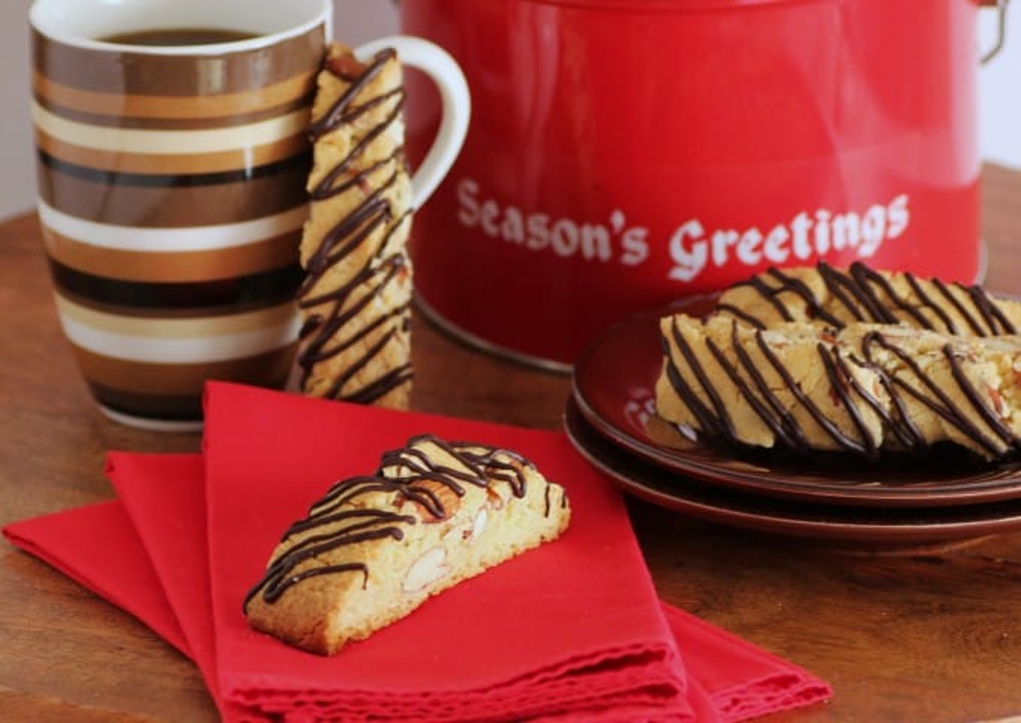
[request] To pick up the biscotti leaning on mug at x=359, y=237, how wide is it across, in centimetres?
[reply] I'd estimate 3.0 centimetres.
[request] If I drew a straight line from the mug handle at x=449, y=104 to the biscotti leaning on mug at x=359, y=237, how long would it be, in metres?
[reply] ~0.053 metres
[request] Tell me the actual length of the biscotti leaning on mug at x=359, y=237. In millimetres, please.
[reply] 100 millimetres or so.
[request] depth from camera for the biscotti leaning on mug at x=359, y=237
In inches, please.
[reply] That's 29.9 inches.
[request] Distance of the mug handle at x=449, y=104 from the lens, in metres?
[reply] It's roughly 0.783 metres from the lens.
